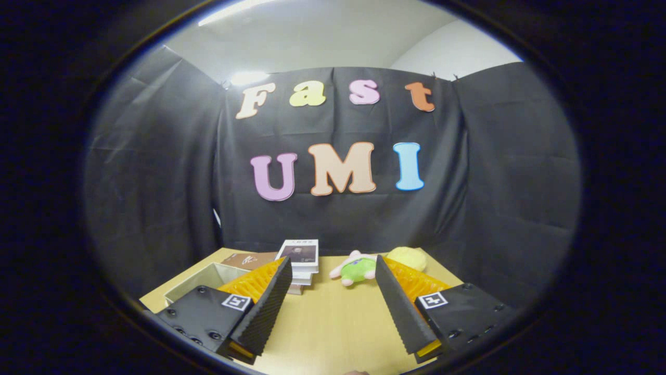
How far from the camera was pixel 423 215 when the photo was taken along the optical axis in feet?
2.97

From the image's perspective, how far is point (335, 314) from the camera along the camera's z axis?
0.38 m

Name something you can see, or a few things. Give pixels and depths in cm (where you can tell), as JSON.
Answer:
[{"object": "yellow plush", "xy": [409, 257], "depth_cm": 57.2}, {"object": "wooden table", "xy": [328, 322]}, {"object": "brown book", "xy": [250, 259], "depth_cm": 62.5}, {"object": "open white box", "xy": [200, 282]}]

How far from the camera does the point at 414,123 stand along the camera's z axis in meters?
0.91

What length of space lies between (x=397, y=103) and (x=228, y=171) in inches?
48.04

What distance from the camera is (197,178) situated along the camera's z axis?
2.634ft

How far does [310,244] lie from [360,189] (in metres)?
0.44

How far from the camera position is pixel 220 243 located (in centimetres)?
94.4

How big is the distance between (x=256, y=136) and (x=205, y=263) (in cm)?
92.9

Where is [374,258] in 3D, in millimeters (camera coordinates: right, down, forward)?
(136, 267, 573)

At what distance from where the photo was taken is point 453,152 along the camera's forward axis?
860 mm

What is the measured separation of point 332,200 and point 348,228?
0.688 ft

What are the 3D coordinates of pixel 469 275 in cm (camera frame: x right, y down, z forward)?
(89.5, 63.2, 76.4)

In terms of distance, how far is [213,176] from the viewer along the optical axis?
3.074 ft

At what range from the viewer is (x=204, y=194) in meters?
0.86
